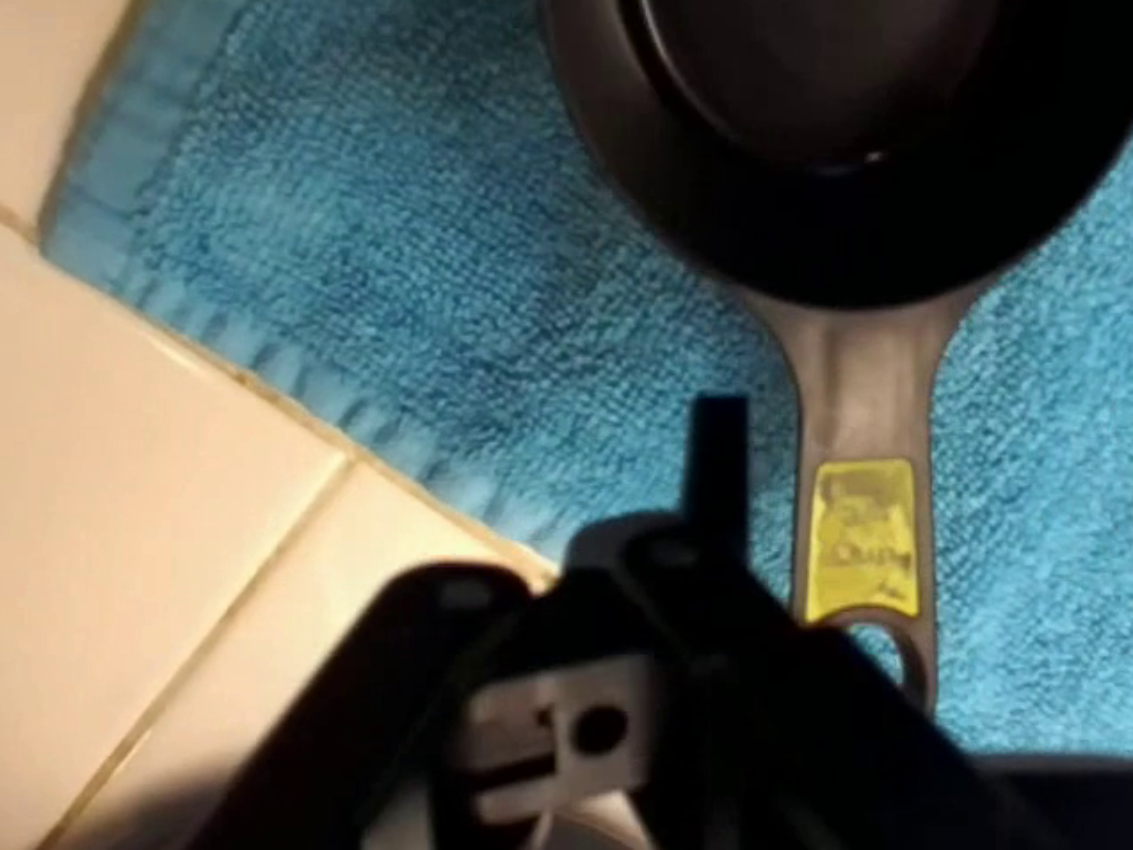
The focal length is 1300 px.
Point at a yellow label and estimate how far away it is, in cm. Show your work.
Location: (863, 539)
Edge pixels: (854, 462), (859, 607)
Size in the image = √((859 − 854)² + (607 − 462)²) = 145 px
True size ≈ 2.0 cm
Depth = focal length × true size ÷ size in the image = 1300 × 2.0 ÷ 145 = 17.9 cm
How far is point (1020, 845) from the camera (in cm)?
7.7
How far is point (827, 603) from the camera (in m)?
0.175
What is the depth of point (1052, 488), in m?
0.222
